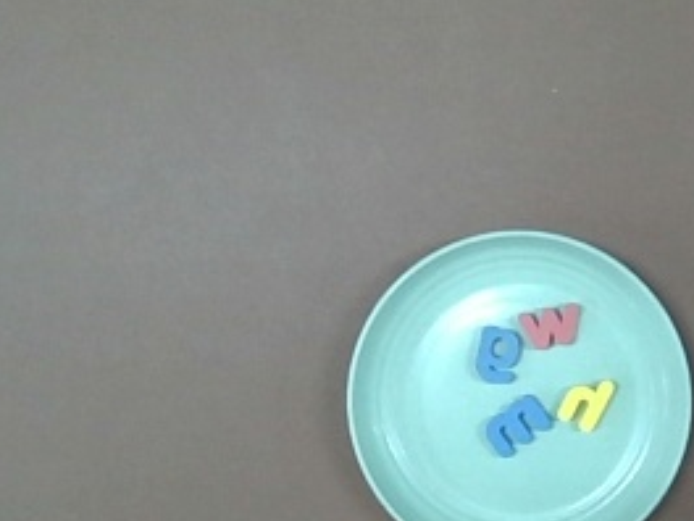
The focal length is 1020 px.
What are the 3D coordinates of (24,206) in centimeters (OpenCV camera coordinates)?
(-19.2, -3.0, 66.1)

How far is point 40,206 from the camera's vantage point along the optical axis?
659 mm

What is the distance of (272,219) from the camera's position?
0.632 m

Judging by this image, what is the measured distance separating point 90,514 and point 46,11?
305 millimetres

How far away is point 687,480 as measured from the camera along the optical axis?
0.582m

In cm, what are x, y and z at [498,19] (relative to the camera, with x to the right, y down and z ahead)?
(9.0, -14.0, 60.8)

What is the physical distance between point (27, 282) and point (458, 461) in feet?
0.935

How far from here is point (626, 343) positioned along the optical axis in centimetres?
58.3

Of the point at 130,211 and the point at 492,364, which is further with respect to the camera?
the point at 130,211

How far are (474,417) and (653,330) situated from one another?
0.387 ft

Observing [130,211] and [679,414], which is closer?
[679,414]

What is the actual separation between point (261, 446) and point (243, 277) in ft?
0.338

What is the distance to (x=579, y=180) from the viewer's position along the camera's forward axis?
1.960ft

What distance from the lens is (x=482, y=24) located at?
2.000 feet

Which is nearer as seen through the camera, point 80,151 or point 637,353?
point 637,353

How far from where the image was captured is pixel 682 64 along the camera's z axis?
587mm

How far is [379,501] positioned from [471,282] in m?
0.145

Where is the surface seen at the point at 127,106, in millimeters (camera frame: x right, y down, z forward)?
(-128, -90, 649)

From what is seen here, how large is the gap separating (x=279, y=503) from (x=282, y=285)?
13.4cm

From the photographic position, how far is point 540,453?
59.3 centimetres

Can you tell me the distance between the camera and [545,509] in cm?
59.1
